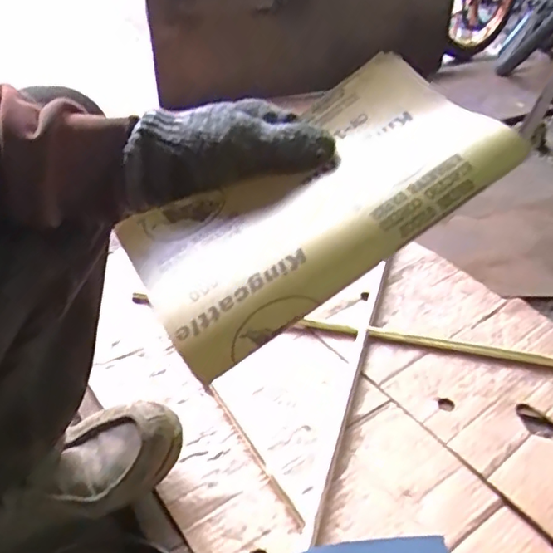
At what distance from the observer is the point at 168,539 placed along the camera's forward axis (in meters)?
0.57

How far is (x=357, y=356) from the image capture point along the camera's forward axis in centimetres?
78.3

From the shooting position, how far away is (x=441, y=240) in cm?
97.4

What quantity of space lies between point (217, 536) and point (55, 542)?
6.26 inches

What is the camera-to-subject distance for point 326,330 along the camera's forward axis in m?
0.81

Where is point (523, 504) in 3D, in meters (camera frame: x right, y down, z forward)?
(0.281, 0.259, 0.628)

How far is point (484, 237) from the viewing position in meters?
1.00

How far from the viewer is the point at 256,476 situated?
0.64 m

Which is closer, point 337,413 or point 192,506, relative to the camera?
point 192,506

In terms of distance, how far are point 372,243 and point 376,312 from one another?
561 millimetres

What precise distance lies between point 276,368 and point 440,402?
22.3cm

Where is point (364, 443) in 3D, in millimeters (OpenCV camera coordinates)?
(107, 205, 677)

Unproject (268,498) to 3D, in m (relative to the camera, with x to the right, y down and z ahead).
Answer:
(-0.009, 0.251, 0.623)

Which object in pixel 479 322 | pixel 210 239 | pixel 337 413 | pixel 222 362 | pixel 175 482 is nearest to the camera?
pixel 222 362

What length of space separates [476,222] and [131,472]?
0.75 metres

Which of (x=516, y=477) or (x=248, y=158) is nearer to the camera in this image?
(x=248, y=158)

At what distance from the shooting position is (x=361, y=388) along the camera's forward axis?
0.74 meters

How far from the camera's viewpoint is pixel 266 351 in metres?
0.78

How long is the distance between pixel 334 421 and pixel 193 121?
458 mm

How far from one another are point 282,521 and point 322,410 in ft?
0.51

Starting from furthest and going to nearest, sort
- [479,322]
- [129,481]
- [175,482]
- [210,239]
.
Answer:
[479,322], [175,482], [129,481], [210,239]

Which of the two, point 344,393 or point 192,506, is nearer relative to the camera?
point 192,506

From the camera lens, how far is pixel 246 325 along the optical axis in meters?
0.31
